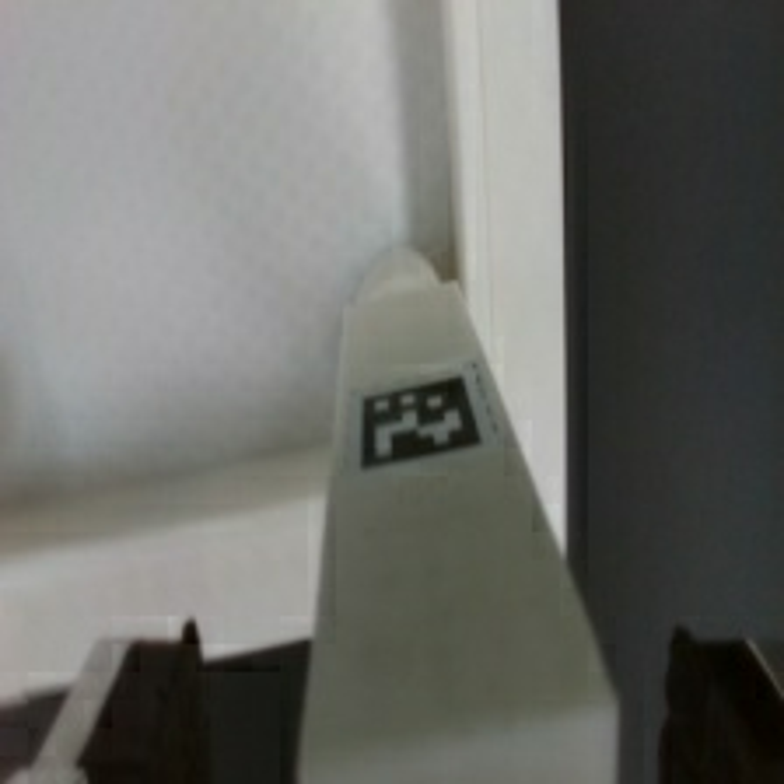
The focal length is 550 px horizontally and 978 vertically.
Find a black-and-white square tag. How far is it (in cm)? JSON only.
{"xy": [435, 418], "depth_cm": 10.0}
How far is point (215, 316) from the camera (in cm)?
18.3
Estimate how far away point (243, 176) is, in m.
0.176
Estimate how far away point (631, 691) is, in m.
0.219
